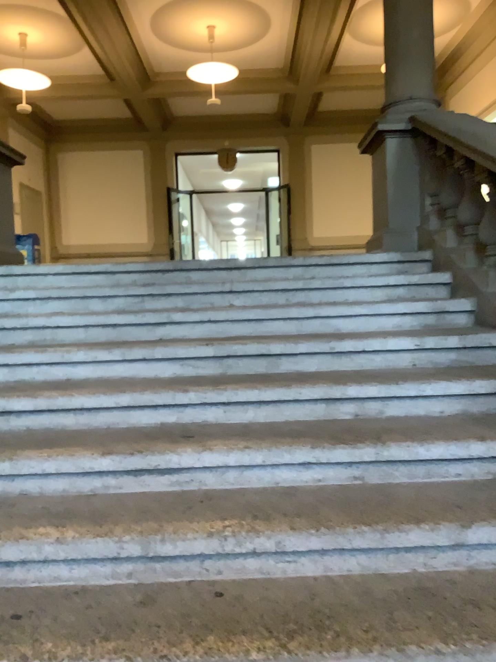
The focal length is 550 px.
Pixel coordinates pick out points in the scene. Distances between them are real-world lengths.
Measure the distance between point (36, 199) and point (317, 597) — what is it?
436 cm

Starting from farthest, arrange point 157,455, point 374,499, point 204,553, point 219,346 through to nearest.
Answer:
1. point 219,346
2. point 157,455
3. point 374,499
4. point 204,553

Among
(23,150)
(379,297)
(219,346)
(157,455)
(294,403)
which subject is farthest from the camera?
(23,150)

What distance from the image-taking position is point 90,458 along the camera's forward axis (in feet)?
6.42

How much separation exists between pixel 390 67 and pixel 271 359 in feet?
8.80

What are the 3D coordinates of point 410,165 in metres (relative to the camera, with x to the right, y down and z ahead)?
(1.14, -1.10, 3.86)

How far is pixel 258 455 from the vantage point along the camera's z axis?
194 cm

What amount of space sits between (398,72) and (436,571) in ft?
11.5

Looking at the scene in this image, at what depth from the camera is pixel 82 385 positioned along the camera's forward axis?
2.39m

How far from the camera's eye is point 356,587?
153cm

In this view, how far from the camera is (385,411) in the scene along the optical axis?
221cm

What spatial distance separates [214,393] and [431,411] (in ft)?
2.89

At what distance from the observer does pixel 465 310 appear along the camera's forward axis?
287cm

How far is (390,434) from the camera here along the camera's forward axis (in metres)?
1.99

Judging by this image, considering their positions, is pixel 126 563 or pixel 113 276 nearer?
pixel 126 563

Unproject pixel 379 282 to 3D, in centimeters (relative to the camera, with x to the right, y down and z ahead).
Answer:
(76, -24, 317)

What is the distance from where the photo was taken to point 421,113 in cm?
336

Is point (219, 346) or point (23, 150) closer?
point (219, 346)

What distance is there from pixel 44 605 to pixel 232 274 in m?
2.30

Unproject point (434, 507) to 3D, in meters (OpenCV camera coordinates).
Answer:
(0.58, 0.57, 1.71)

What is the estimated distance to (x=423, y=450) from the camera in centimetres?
193

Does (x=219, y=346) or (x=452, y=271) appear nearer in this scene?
(x=219, y=346)

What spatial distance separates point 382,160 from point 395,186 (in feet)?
0.73
